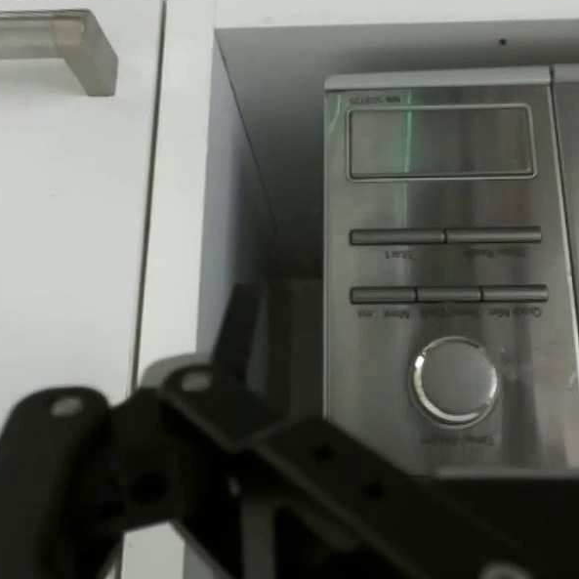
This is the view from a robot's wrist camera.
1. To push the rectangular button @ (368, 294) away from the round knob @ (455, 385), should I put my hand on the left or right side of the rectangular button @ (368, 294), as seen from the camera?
right
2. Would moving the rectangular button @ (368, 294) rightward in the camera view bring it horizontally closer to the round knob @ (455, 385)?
yes
